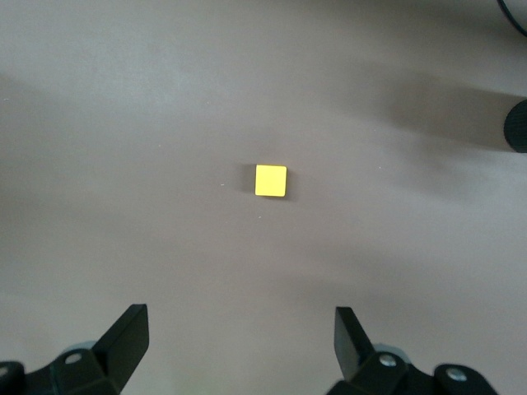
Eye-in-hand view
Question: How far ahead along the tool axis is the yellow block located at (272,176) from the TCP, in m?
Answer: 0.37 m in the pointing direction.

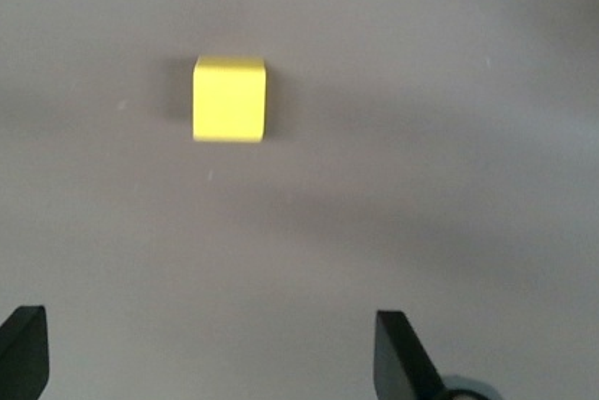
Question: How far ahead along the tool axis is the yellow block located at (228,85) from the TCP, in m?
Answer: 0.23 m in the pointing direction.

